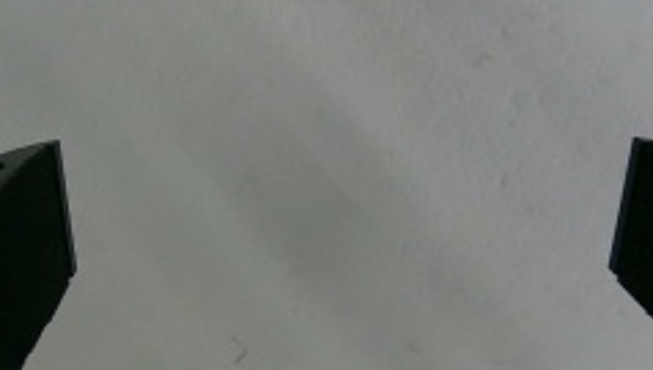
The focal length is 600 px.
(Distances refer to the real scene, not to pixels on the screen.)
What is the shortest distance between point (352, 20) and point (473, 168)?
0.058 m

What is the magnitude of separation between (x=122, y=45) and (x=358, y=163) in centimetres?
7.9

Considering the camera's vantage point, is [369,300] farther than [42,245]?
Yes

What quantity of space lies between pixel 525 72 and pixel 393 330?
3.50 inches

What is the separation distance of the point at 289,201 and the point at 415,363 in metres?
0.064

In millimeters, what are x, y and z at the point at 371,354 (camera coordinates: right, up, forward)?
(13, -52, 192)

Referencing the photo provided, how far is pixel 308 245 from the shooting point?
0.185 m

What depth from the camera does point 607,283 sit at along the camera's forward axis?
0.197m

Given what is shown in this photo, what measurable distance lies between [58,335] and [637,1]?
20.5 centimetres

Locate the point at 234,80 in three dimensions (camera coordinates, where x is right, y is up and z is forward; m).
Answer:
(-0.028, 0.031, 0.176)

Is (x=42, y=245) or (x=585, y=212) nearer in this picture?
(x=42, y=245)

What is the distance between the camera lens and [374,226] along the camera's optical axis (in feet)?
0.612

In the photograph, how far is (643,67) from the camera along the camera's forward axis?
189 mm

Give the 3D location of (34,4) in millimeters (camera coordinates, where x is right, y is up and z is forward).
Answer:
(-87, 54, 166)

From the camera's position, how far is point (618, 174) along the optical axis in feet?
0.632

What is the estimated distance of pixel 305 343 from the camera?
18.9 cm

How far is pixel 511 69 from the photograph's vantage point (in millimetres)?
185

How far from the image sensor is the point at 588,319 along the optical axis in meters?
0.198

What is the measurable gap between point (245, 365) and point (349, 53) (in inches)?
3.98

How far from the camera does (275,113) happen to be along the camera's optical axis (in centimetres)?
17.9
